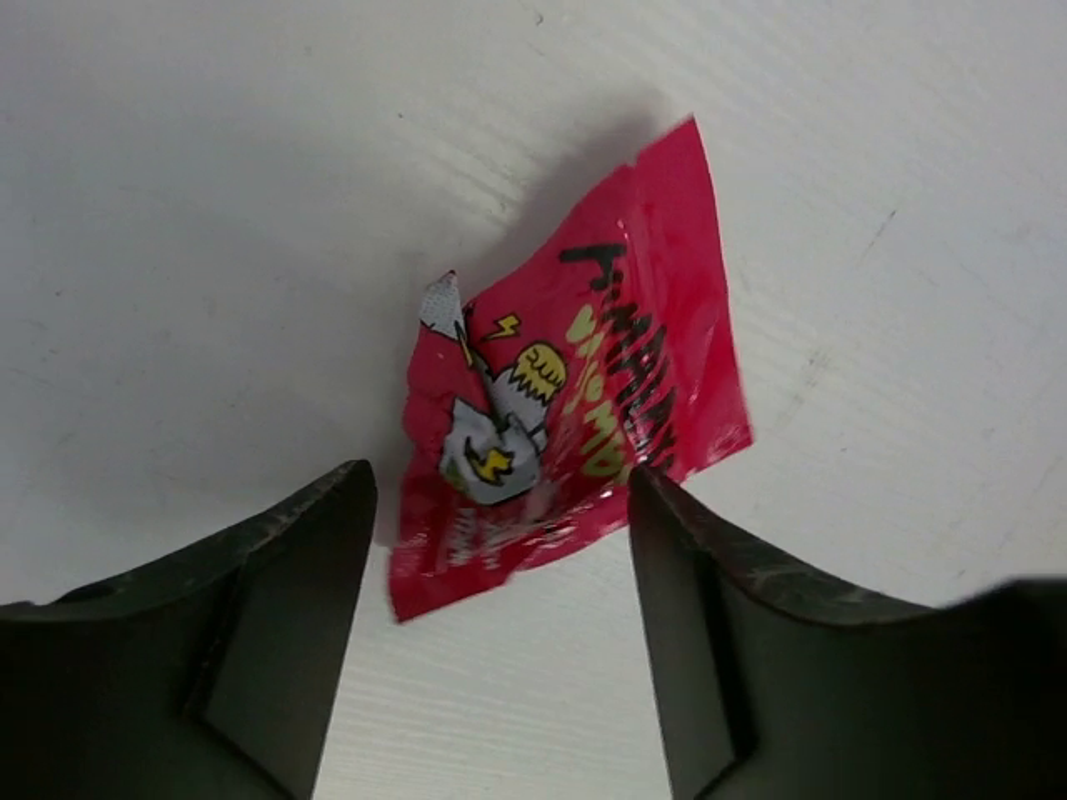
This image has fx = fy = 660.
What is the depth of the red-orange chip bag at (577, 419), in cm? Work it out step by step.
Physical size ~ 5.3 cm
Endpoints: (493, 287), (625, 494)
Size in the image = sqrt((625 - 493)**2 + (494 - 287)**2) = 246 px
Distance = focal length * physical size / size in the image = 660 * 5.3 / 246 = 14.2 cm
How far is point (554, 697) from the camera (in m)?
0.19
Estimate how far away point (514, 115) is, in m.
0.13
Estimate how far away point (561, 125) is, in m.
0.14
